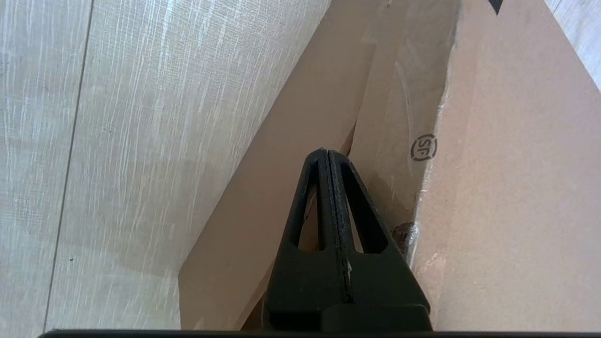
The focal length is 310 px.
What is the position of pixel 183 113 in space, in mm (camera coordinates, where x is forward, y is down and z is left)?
(226, -44, 86)

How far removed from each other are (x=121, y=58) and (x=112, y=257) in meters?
0.161

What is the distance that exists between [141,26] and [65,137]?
0.297 feet

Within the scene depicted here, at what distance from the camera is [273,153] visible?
0.708 ft

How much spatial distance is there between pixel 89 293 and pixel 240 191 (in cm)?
16.2

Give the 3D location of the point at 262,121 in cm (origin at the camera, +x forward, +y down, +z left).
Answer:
(25.1, -4.2, 3.1)

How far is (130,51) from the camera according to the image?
19.7 cm

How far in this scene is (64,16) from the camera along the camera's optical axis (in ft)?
0.585

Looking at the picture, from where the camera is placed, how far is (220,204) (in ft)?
0.856

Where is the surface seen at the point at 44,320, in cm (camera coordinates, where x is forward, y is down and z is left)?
(25.4, 12.5, 21.5)

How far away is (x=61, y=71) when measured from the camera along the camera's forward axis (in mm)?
189

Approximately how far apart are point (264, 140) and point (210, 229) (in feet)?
0.298

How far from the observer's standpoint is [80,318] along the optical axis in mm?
265

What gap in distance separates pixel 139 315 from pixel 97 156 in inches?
6.42

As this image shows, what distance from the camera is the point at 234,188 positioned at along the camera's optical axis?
9.87 inches

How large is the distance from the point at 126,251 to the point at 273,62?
0.649ft

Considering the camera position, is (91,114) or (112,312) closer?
(91,114)

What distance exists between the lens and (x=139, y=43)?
197 mm

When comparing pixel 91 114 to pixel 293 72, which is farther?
pixel 293 72

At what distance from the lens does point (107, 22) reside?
18.7 cm
